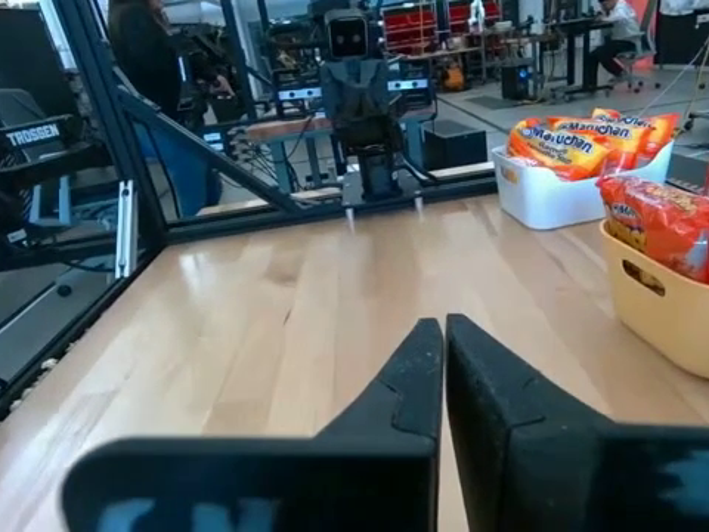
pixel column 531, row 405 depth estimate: 65 mm.
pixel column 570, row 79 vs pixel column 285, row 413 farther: Pixel column 570, row 79.
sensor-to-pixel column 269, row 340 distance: 458 mm.
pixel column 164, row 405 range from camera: 396 mm.
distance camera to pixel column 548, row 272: 480 mm.
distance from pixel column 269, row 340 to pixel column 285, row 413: 108 mm.
